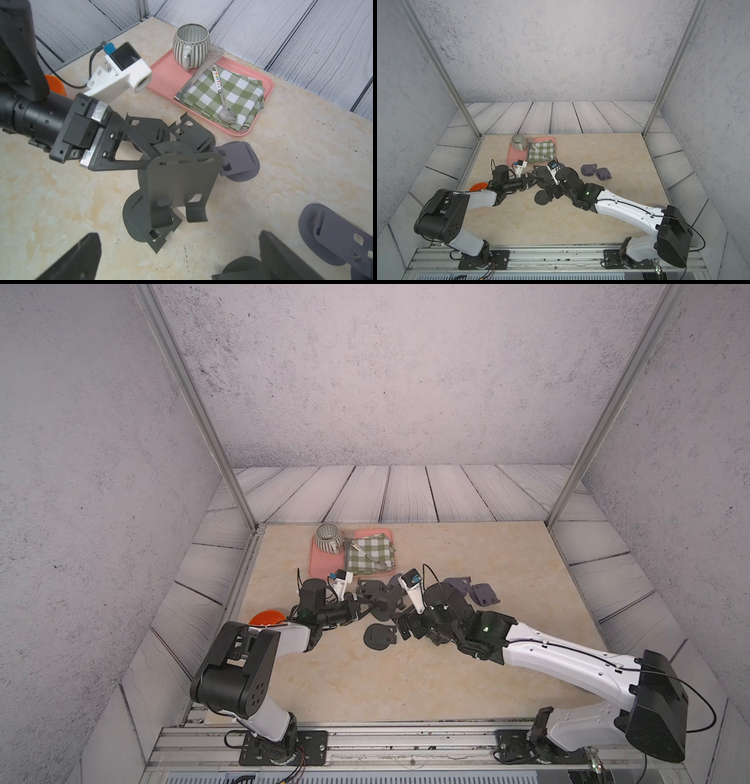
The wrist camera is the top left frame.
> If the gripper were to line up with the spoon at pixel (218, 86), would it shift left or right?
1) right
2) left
1
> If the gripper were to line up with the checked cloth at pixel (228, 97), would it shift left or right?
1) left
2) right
2
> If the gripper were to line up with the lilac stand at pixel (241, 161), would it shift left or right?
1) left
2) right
2
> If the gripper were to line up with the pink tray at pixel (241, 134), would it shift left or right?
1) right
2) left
1
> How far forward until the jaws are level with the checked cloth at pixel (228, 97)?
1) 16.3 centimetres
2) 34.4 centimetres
2
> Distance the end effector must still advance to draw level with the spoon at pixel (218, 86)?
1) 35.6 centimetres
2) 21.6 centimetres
1
